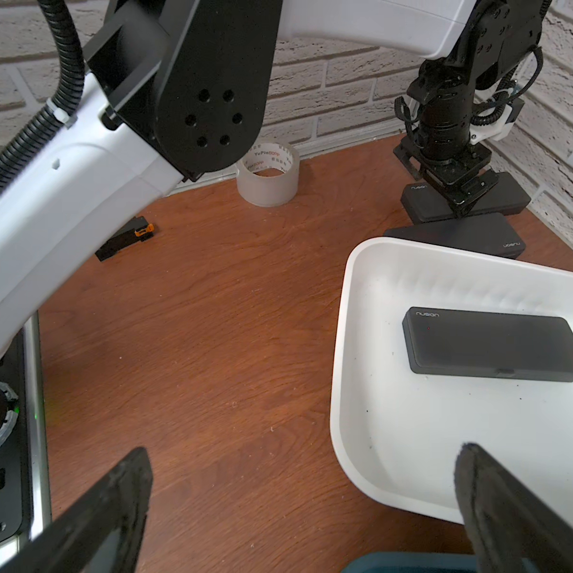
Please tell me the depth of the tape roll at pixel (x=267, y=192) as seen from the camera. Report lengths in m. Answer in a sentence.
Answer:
The tape roll at pixel (x=267, y=192) has a depth from the camera of 0.472 meters.
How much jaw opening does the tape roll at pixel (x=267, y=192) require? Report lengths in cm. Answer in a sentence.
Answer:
Measured across, the tape roll at pixel (x=267, y=192) comes to 8.8 centimeters.
